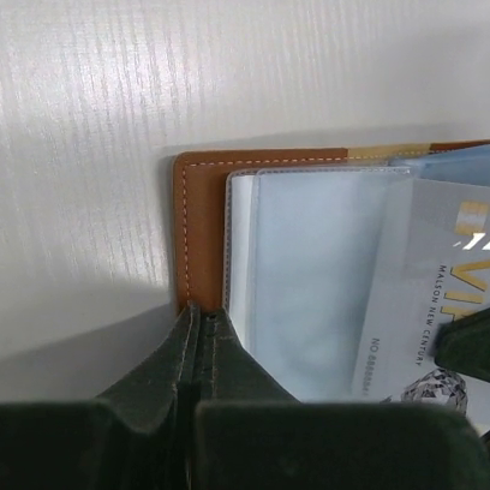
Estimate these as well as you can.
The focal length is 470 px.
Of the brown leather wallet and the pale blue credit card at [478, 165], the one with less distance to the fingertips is the brown leather wallet.
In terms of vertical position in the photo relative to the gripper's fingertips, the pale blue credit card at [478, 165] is further up.
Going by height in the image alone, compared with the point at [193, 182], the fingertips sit lower.
